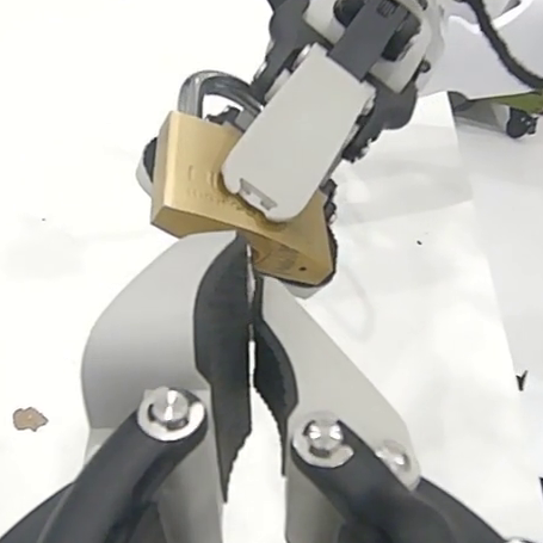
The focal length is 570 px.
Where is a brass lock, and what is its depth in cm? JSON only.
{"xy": [192, 202], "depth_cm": 12.6}
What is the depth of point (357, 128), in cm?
15.2
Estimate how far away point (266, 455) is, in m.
0.26
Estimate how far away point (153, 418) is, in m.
0.09
